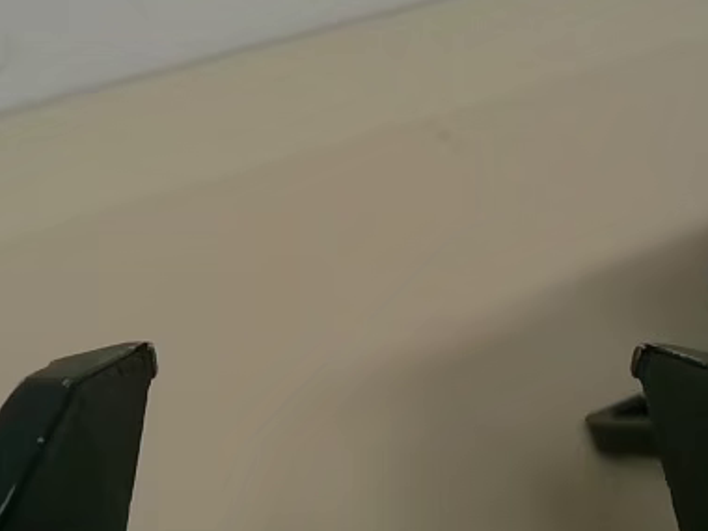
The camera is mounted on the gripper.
Depth comparison between the spot at (49, 392) and the spot at (675, 381): which is farther? the spot at (675, 381)
So how far away from us is the spot at (2, 97) in this picture? Round it. ~18 inches
Estimate the distance from the camera to the spot at (53, 399). Round it. ~3 inches
Tell me which of the spot at (12, 420) and the spot at (136, 369) is more distant from the lens. the spot at (136, 369)
how far away is the spot at (122, 81) from the camera in this shot
Round it. ~19 inches
